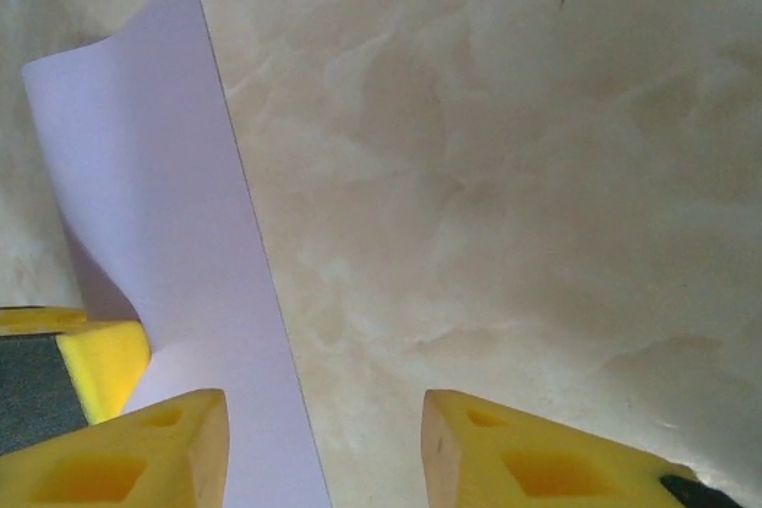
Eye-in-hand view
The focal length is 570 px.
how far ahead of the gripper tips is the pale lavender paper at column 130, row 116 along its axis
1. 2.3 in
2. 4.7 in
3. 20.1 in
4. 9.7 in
2
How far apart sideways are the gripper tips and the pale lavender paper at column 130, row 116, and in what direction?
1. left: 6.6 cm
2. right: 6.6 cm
1
